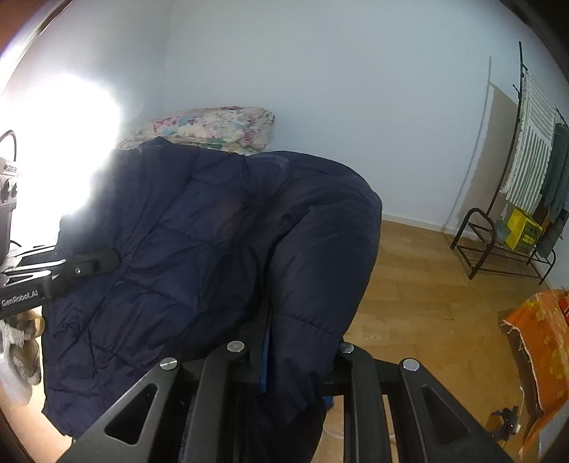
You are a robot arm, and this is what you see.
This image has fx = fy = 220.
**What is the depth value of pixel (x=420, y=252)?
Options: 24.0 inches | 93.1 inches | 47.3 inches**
47.3 inches

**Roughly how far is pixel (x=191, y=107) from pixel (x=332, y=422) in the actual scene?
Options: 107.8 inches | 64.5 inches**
64.5 inches

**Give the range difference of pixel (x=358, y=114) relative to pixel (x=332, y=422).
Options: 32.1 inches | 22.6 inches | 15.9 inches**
22.6 inches

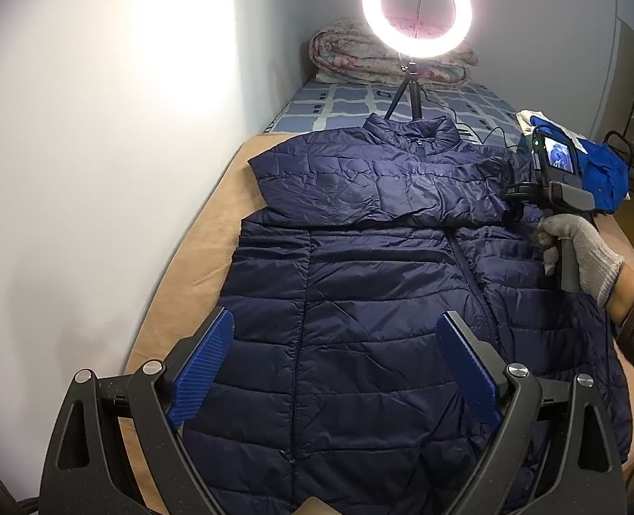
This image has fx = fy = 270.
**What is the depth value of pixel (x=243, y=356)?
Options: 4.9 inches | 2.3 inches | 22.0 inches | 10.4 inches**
10.4 inches

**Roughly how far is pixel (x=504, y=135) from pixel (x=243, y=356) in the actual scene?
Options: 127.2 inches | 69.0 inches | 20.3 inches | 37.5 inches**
37.5 inches

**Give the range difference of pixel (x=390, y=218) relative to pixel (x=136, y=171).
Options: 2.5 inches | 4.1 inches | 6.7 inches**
4.1 inches

